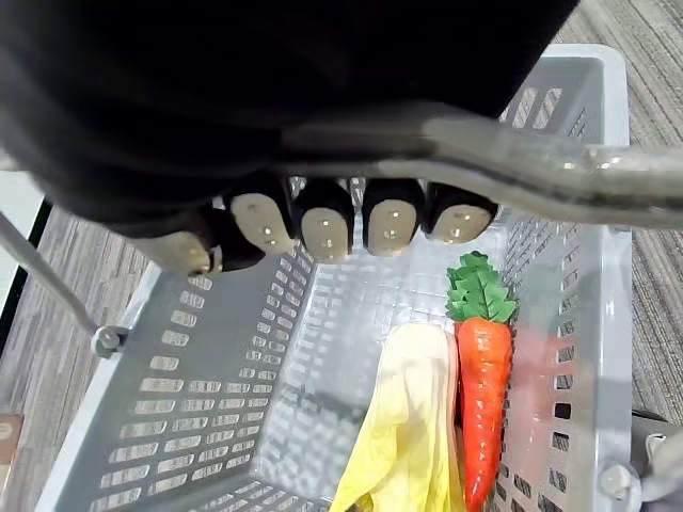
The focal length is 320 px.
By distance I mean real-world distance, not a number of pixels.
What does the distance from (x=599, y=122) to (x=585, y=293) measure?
106 millimetres

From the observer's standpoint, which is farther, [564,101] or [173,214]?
[564,101]

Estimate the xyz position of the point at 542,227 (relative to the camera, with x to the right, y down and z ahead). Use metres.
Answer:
(0.151, -0.029, 0.236)

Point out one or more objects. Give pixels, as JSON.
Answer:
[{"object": "carrot", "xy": [485, 395]}, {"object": "yellow leafy vegetable", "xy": [411, 428]}]

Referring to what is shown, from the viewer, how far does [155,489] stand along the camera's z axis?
232 mm

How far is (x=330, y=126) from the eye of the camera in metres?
0.061

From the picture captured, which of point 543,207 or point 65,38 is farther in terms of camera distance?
point 543,207

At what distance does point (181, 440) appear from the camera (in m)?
0.247

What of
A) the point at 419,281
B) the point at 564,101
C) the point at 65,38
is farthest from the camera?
the point at 419,281

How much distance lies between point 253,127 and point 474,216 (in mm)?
53

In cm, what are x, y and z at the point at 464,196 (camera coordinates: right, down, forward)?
(3.0, -1.6, 7.4)

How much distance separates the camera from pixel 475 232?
0.280 ft

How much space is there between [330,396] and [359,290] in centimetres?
11.9

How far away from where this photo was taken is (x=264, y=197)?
7.3 centimetres

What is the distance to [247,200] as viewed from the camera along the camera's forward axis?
7.3 centimetres

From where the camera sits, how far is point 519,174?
60mm

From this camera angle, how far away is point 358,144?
63mm

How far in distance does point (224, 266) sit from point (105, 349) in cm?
15.1
